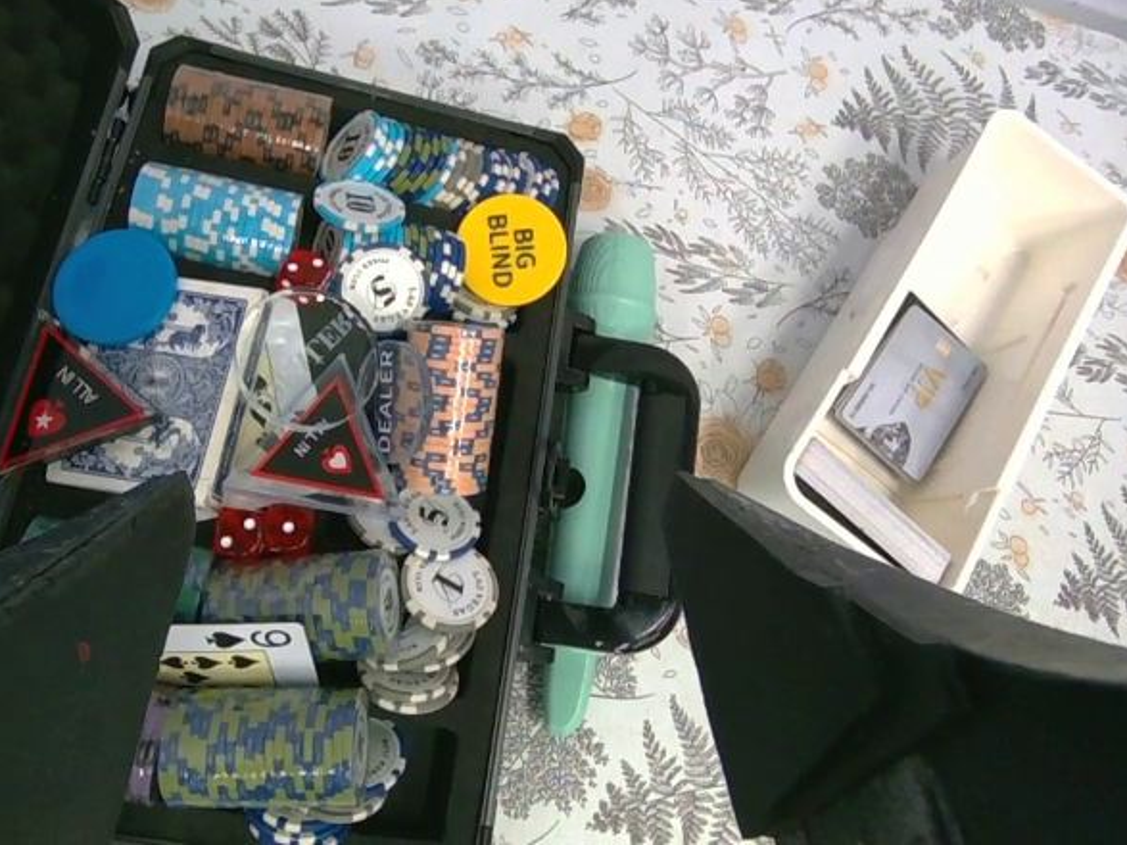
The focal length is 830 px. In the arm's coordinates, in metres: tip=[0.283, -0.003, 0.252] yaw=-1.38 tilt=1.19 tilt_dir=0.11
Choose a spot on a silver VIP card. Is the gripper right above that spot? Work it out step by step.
Silver VIP card: at (903, 404)
Spot straight below the gripper: (359, 574)
Gap right in the image ≈ 0.292 m
Gap up in the image ≈ 0.097 m
Image right, in the arm's axes = (cos(yaw), sin(yaw)) = (cos(-1.38), sin(-1.38)) = (0.190, -0.982)
Image up, in the arm's axes = (-sin(yaw), cos(yaw)) = (0.982, 0.190)
Move = gap right × image right + gap up × image up = 0.292 × (0.190, -0.982) + 0.097 × (0.982, 0.190) = (0.151, -0.268) m
Target = tip + move = (0.283, -0.003) + (0.151, -0.268) = (0.434, -0.271) m
Distance to move = √(0.151² + (-0.268)²) = 0.308 m
Lined up (within 0.02 m)? 0.308 ≥ 0.02, so no
